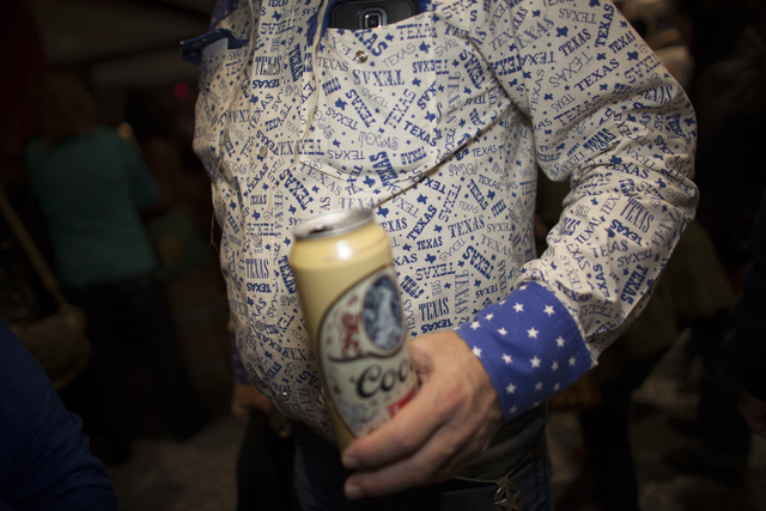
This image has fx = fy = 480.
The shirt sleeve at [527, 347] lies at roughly 37.0 centimetres from the camera.
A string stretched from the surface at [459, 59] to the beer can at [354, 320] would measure 27.3 centimetres.
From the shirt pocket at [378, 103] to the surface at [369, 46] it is 5.3 centimetres.
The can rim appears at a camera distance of 35.5 centimetres.
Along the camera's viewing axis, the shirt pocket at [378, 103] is 44.5 centimetres out.
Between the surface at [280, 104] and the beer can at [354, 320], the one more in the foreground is the beer can at [354, 320].
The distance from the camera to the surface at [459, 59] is 45.1 centimetres.
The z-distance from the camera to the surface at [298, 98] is 46.9 centimetres.
